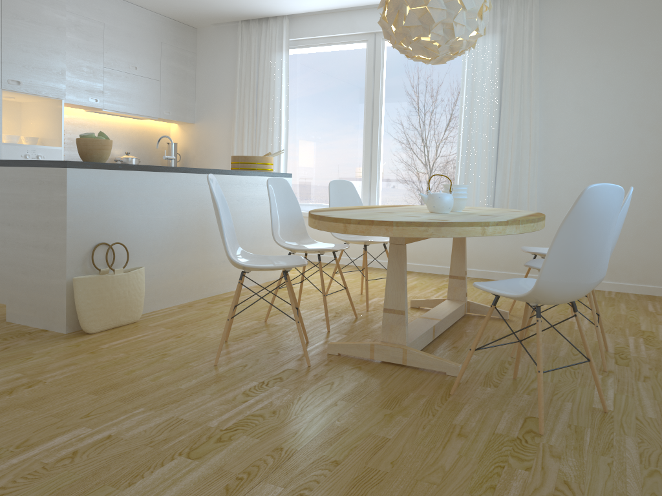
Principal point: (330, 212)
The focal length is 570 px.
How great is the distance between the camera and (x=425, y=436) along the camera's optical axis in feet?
6.52

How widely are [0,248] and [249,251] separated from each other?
1.84 m

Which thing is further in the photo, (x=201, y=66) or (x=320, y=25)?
(x=201, y=66)

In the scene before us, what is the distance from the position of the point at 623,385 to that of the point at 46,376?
255 centimetres

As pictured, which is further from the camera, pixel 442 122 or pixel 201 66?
pixel 201 66

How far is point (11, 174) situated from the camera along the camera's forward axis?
3.30 m

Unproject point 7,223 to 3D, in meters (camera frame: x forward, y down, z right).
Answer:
(3.33, 0.07, -1.89)

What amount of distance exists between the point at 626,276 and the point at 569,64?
1939 mm

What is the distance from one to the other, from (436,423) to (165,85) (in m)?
5.46

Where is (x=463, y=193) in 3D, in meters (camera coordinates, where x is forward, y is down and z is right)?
(3.31, -0.11, 0.77)

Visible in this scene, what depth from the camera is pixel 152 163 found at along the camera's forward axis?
694 centimetres

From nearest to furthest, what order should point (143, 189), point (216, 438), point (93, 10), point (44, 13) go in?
point (216, 438) → point (143, 189) → point (44, 13) → point (93, 10)

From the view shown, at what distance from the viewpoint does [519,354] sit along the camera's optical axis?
101 inches

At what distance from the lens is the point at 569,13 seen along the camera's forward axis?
510 cm

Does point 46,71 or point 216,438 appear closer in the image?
point 216,438

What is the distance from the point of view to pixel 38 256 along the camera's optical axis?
3222 millimetres

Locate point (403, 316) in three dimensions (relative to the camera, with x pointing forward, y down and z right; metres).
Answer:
(2.77, 0.51, 0.35)

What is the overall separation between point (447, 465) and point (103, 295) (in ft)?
7.11

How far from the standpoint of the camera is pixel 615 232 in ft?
9.13

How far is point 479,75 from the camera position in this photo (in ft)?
17.7

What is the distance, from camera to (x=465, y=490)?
164cm

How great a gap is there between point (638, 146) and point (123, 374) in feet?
14.6

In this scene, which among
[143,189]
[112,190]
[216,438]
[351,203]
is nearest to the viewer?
[216,438]
